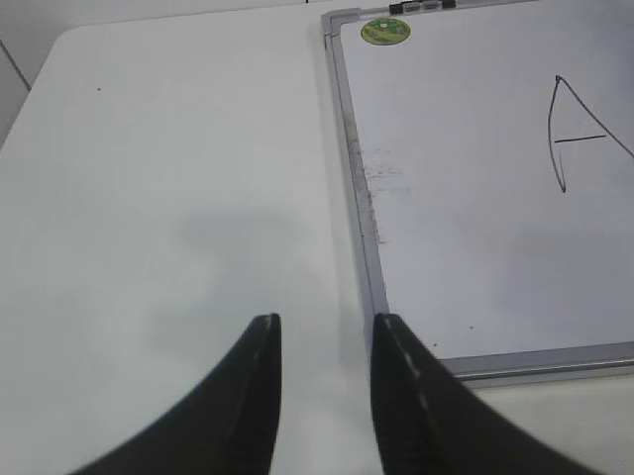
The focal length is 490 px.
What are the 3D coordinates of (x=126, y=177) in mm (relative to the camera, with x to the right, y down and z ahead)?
(-173, -40, 445)

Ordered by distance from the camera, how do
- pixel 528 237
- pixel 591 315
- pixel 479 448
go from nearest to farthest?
pixel 479 448 → pixel 591 315 → pixel 528 237

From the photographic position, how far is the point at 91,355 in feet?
1.11

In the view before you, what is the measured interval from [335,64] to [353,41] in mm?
45

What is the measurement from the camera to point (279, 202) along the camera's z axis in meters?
0.41

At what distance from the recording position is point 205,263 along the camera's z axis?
0.38 m

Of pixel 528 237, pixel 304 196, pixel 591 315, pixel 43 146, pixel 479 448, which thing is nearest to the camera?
pixel 479 448

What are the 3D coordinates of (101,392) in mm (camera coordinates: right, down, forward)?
(-141, 112, 323)

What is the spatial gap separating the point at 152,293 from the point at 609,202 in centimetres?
35.1

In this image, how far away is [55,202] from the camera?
43.3 centimetres

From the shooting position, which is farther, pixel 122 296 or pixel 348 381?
pixel 122 296

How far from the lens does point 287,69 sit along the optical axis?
528mm

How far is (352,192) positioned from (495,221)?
0.11 m

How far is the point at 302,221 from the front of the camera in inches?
15.65

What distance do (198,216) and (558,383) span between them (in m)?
0.29

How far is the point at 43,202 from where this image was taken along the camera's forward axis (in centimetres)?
43.4

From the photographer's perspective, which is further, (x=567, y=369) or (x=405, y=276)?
(x=405, y=276)

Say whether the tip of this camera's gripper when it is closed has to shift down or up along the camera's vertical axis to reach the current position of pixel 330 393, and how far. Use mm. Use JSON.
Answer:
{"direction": "down", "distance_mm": 74}

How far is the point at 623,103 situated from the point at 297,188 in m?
0.30

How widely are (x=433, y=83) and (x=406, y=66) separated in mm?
38

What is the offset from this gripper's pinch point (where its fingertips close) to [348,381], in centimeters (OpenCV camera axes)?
(1.7, 6.8, 19.4)

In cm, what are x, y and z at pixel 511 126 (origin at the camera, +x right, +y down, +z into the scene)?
(17.1, -8.4, 43.0)

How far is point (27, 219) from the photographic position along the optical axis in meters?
0.42

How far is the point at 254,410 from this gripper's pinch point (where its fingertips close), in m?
0.04

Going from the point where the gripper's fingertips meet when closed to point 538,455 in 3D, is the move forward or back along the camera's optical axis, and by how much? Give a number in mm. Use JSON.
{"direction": "back", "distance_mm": 55}

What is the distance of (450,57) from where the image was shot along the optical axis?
499mm

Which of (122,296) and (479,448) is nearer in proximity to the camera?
(479,448)
